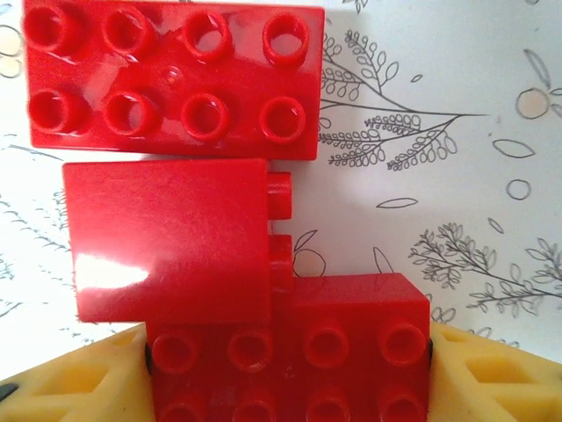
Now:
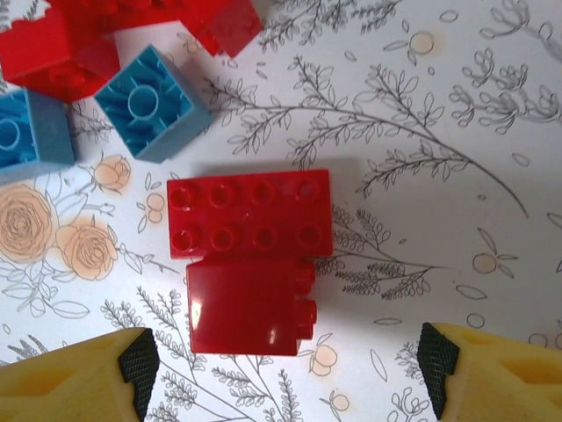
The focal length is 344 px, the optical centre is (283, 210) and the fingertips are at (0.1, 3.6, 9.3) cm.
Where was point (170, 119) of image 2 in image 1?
out of view
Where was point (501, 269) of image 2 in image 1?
[556, 110]
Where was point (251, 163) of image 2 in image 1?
out of view
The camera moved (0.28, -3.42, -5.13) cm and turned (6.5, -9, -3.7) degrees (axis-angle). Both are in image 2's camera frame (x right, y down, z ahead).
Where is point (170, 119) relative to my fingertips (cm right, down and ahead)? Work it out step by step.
In image 1: out of view, so can't triangulate
Depth by eye ≈ 14.1 cm
Right of the camera = (x - centre x) · depth / focal length = (170 - 283) · 14.1 / 344 = -4.6 cm
Down from the camera = (y - centre y) · depth / focal length = (119 - 210) · 14.1 / 344 = -3.7 cm
Offset = (right, down, depth) - fingertips = (-4.6, -3.7, 14.1) - (0.1, 3.6, 9.3) = (-4.7, -7.3, 4.8) cm
Between the fingers? no
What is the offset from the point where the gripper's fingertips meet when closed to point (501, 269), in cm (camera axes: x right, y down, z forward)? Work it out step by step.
In image 1: (556, 110)
Lens distortion: small
Corrected for the turn = (556, 110) rotated by (-6.5, 9, 3.7) degrees = (654, 161)
Shift in x = 654 - 501 = 153 px
Pixels from centre = 654 - 283 = 371 px
Depth = (focal length · move right - pixels from centre · move ahead) / shift = (344 · 0.28 - 371 · (-5.13)) / 153 = (96.32 - (-1903.23)) / 153 = 1999.55 / 153 = 13.1 cm
Right of the camera = (x - centre x) · depth / focal length = (501 - 283) · 13.1 / 344 = 8.3 cm
Down from the camera = (y - centre y) · depth / focal length = (269 - 210) · 13.1 / 344 = 2.2 cm
Offset = (right, down, depth) - fingertips = (8.3, 2.2, 13.1) - (0.1, 3.6, 9.3) = (8.2, -1.4, 3.8) cm
Between the fingers? no
